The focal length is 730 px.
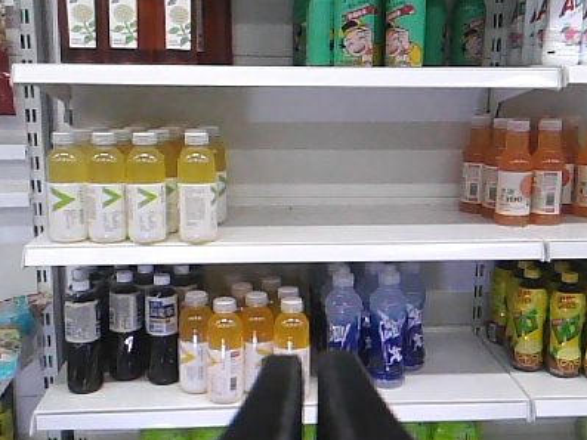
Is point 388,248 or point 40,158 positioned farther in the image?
point 40,158

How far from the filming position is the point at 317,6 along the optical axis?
3.355 ft

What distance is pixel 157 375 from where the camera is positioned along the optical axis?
1.369m

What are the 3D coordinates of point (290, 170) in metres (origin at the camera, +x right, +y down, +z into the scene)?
(-0.006, -0.087, 1.281)

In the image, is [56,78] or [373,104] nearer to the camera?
[56,78]

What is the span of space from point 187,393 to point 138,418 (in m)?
0.097

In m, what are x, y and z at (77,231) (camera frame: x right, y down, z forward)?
(-0.362, 0.019, 1.234)

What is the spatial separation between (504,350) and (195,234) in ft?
1.806

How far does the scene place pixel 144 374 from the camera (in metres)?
1.396

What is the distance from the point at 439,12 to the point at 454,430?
0.819 meters

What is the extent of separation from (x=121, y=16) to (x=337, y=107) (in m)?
0.381

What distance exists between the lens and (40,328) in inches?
58.49

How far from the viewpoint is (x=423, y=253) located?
39.74 inches

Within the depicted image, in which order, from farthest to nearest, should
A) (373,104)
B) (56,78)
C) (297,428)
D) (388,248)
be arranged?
(373,104), (56,78), (388,248), (297,428)

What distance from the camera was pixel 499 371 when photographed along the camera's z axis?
116.5cm

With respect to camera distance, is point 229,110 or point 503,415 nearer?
point 503,415

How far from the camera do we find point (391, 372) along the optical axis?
1.361 m

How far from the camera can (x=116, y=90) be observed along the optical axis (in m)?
1.391

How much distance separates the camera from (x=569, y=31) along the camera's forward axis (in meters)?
1.017

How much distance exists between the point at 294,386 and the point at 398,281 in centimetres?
111.5

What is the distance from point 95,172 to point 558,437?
0.941m

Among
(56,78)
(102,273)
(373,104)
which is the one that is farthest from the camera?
(102,273)

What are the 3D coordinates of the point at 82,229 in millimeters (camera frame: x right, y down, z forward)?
(-355, 16, 1236)
